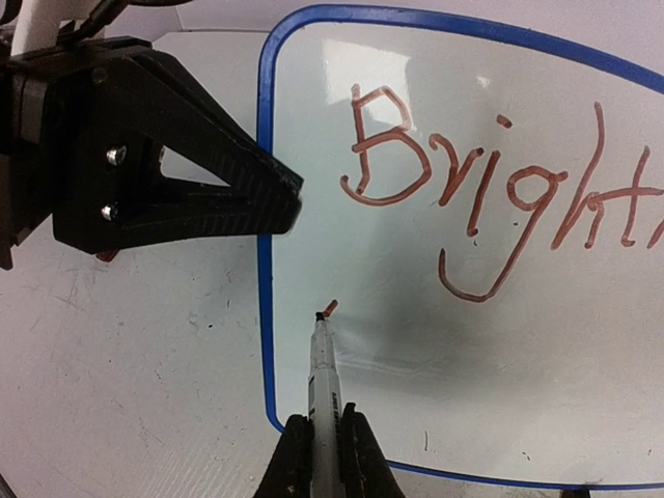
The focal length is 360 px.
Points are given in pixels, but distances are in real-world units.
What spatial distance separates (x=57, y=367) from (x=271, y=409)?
21.6 centimetres

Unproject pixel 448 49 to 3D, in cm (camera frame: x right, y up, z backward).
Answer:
(3.6, 5.7, -8.7)

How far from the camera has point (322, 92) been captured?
0.341 feet

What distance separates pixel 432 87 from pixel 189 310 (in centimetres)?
24.3

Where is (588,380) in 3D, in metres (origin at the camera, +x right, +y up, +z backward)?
(0.114, -0.056, -0.117)

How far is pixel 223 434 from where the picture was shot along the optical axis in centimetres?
21.4

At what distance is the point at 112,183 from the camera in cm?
10.0

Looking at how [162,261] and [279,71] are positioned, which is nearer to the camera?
[279,71]

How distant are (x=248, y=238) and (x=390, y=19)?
0.239m

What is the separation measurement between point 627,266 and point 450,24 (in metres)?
0.100

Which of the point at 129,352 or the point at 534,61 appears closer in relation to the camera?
the point at 534,61

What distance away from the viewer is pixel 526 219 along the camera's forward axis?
10.1 cm

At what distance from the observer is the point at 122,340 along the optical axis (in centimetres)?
25.6

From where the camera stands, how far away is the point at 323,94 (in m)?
0.104

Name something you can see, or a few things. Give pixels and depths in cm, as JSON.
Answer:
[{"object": "whiteboard", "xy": [488, 353], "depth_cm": 12.7}, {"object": "white marker", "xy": [324, 374], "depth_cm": 10.3}, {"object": "short fresh stroke", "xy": [330, 306], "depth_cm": 13.9}]

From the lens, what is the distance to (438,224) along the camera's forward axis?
0.366ft

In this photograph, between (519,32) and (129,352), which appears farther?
(129,352)

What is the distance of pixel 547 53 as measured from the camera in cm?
7.8
